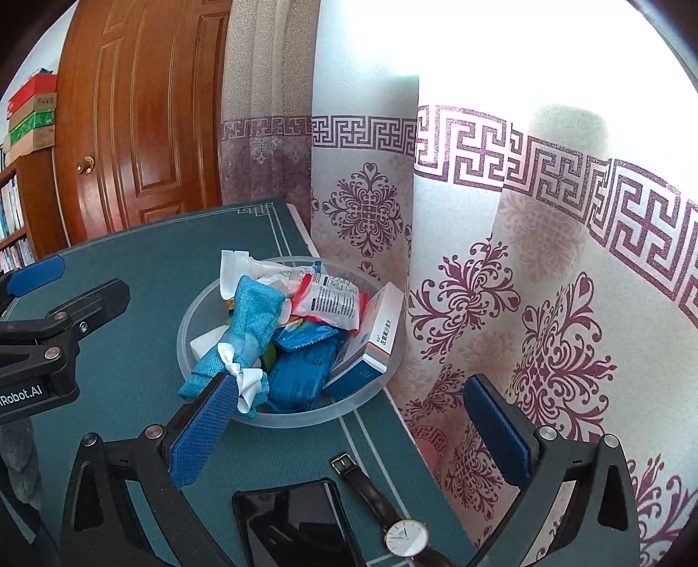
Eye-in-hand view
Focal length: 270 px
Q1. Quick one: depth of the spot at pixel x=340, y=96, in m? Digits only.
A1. 0.296

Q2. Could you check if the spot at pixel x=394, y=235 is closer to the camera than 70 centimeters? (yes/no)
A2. yes

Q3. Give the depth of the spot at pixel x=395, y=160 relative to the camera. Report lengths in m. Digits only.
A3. 0.321

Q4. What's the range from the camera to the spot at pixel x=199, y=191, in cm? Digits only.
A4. 82.1

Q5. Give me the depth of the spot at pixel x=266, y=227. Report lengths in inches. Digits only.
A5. 19.1

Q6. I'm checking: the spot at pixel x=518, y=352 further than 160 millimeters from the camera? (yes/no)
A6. yes

